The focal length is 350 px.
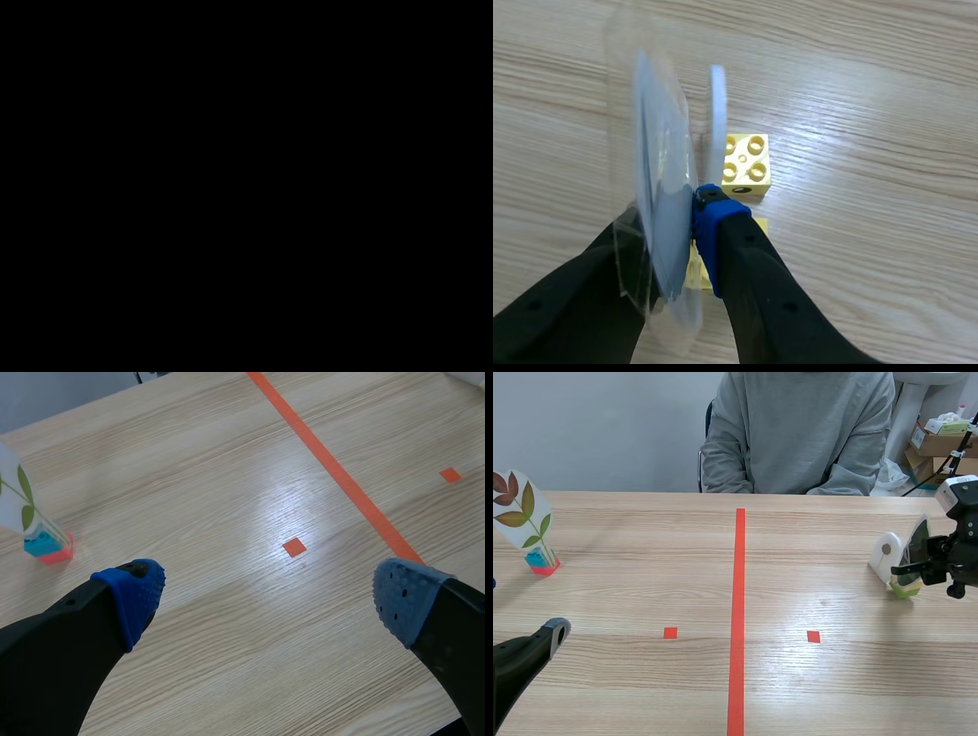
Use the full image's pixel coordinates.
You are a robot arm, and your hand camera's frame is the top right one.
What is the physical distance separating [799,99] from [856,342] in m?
0.162

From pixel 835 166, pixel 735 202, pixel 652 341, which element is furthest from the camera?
pixel 835 166

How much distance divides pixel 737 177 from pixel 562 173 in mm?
112

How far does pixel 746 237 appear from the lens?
0.096m

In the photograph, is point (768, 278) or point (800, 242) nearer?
point (768, 278)

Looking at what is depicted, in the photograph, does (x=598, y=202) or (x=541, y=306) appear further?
(x=598, y=202)

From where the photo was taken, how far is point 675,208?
0.368ft

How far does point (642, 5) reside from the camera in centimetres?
26.1

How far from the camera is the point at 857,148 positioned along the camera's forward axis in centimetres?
24.1

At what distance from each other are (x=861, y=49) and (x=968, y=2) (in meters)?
0.114

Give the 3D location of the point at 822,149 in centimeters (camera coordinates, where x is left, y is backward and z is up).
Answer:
(-5.9, -23.8, 2.2)

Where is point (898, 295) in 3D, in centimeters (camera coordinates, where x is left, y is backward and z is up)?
(-10.0, -21.3, -7.0)

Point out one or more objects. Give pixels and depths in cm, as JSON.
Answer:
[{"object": "yellow block", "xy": [745, 162], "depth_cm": 20.1}]

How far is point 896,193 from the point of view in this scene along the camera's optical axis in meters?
0.234

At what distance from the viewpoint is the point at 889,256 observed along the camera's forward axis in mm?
220

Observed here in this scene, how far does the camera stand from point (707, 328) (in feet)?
0.641

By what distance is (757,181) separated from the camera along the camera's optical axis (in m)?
0.200

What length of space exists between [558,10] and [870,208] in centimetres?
26.3
